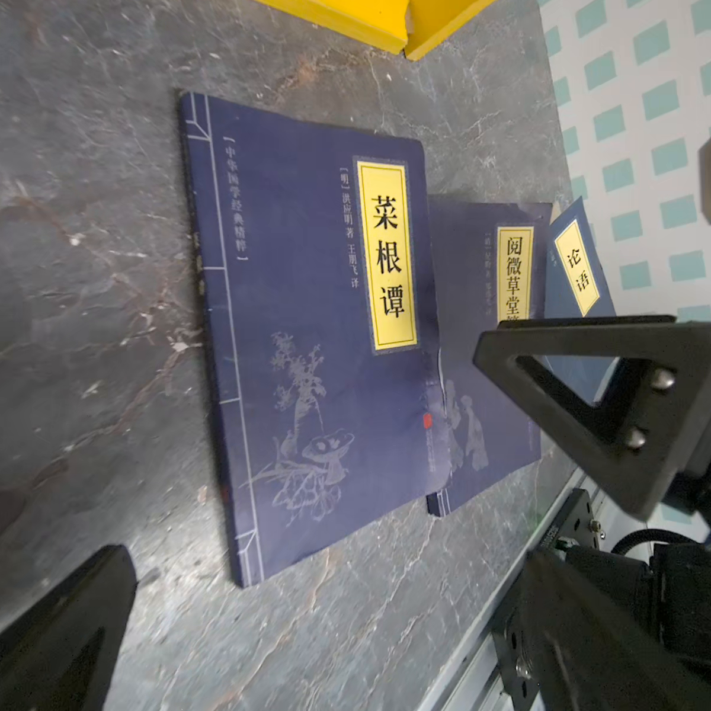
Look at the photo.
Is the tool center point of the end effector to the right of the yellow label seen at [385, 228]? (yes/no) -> No.
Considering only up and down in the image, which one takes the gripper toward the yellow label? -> up
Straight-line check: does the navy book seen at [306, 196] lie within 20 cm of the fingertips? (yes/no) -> Yes.
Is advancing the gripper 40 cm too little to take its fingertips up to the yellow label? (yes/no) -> No.
